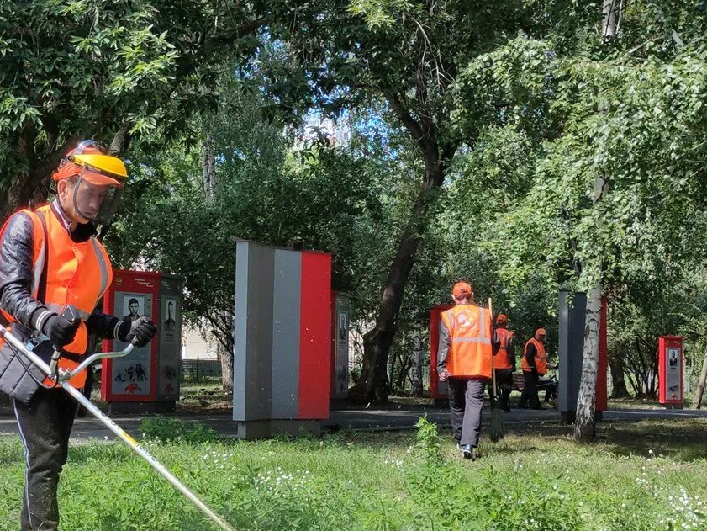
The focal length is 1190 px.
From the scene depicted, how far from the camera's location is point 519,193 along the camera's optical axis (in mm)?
17026

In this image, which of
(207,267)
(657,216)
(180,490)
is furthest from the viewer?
(207,267)

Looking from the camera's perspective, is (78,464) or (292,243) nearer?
(78,464)

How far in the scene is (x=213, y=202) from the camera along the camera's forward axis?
2807 cm

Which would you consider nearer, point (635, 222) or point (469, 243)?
point (635, 222)

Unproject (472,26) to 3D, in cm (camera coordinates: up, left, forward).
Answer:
(339, -168, 1697)

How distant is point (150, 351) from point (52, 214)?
16580mm

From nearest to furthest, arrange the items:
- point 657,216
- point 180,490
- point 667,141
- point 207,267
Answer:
point 180,490 < point 667,141 < point 657,216 < point 207,267

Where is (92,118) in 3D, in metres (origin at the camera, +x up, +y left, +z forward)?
(1.76, 3.13, 14.11)

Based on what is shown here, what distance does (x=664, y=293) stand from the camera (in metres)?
32.2

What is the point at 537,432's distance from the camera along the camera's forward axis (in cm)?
1848

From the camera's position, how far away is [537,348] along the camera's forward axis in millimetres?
27588

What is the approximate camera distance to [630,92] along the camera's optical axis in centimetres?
1194

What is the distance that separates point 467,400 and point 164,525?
6.98 metres

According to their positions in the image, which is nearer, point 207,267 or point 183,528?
point 183,528

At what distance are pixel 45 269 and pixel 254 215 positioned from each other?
21.6 meters

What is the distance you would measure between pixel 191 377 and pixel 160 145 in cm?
3710

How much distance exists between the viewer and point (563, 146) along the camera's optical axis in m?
13.9

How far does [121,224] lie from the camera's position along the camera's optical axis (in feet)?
89.3

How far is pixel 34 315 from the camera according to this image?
5269 millimetres

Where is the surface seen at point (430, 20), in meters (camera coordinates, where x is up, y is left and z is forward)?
(3.50, -1.10, 17.10)

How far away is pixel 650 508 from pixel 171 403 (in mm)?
15863

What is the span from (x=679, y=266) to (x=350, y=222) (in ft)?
31.9
